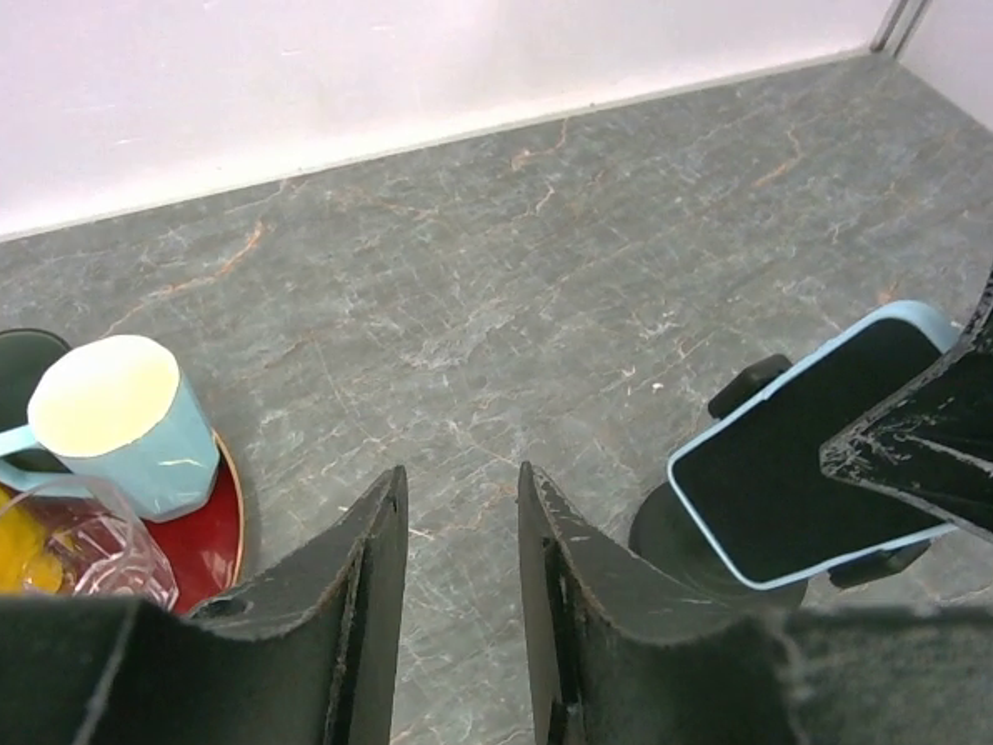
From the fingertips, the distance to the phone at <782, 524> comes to 7.4 inches.
